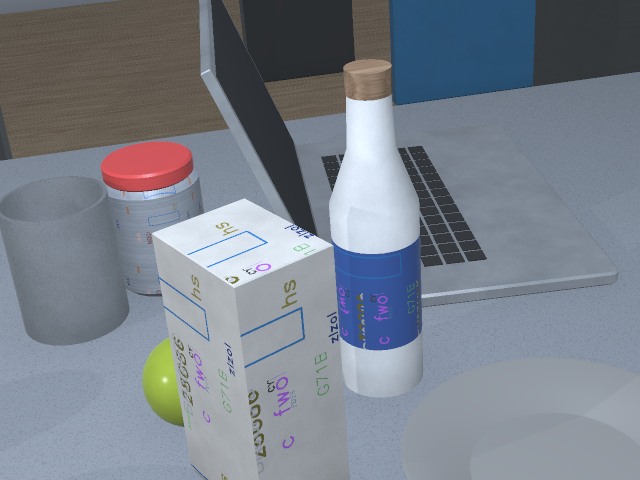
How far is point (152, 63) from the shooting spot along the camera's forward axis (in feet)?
12.57

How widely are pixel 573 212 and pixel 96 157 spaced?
548 mm

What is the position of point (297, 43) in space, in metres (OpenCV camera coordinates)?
(-0.082, -0.713, 3.471)

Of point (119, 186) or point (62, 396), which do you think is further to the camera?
point (119, 186)

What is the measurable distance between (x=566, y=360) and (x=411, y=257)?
0.14 m

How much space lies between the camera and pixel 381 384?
0.67 metres

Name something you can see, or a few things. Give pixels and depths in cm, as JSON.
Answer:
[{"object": "bottle", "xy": [376, 243], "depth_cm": 61.6}, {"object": "laptop", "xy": [452, 172], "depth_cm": 97.8}]

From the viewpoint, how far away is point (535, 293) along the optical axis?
2.563ft

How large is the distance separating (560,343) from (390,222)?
19.3cm

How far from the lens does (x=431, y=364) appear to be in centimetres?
70.4

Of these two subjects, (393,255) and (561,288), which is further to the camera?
(561,288)

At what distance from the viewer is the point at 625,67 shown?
2413 mm

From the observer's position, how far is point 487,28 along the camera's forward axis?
314.0 centimetres

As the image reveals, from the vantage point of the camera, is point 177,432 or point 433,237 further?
point 433,237

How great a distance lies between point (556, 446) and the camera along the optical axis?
609 millimetres

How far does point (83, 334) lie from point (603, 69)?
2.01m

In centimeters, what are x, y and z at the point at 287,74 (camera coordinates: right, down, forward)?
(-11.9, -60.8, 351.5)

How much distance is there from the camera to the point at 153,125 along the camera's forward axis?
10.468 ft
